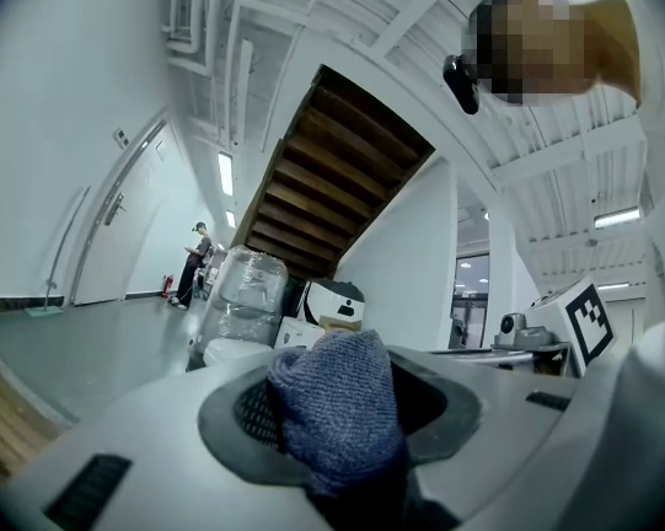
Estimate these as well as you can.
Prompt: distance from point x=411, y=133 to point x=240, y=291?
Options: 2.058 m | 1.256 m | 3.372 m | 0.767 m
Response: 2.058 m

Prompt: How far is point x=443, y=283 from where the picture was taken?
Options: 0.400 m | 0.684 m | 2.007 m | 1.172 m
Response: 1.172 m

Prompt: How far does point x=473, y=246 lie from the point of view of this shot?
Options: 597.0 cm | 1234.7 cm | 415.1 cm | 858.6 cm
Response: 597.0 cm

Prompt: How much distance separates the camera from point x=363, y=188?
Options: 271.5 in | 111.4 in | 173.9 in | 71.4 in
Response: 71.4 in

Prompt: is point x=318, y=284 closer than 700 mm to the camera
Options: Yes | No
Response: No

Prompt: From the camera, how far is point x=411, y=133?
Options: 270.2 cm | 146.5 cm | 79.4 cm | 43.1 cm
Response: 146.5 cm

